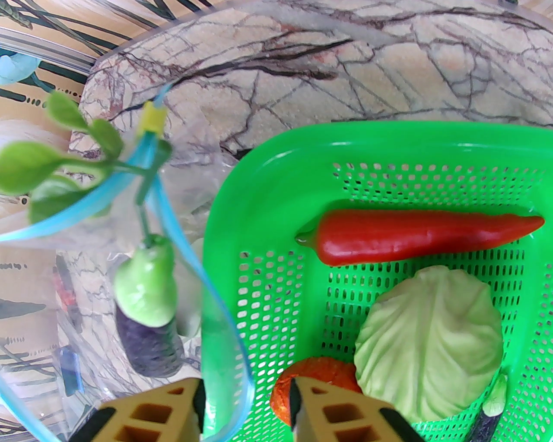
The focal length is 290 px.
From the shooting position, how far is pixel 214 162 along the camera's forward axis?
0.286 metres

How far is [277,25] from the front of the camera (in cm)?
25.7

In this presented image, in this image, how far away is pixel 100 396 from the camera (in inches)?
16.38

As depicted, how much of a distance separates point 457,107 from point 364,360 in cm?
20.0

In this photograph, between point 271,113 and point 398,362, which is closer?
point 398,362

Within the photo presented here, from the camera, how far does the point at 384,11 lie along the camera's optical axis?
0.196 meters

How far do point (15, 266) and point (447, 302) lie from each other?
70.1 centimetres

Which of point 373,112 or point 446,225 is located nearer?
point 446,225

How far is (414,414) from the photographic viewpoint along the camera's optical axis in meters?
0.109

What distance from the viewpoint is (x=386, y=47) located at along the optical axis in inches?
7.82

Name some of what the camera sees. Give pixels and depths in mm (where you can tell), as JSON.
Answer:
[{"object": "red chili", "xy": [414, 237], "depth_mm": 161}, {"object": "green mesh basket", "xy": [268, 172]}, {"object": "dark purple eggplant", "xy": [149, 319]}, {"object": "leafy sprig", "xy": [39, 168]}, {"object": "blue strip", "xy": [228, 312]}]

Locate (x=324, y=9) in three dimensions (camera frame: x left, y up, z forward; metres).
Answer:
(-0.078, 0.222, 0.228)

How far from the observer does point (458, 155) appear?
0.104 metres

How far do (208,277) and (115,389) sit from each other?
0.390 m

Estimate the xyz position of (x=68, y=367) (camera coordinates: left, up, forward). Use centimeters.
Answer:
(39.2, -31.3, 46.8)

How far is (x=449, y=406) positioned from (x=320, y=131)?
160mm

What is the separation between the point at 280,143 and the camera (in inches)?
5.74

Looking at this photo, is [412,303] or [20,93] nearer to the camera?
[412,303]
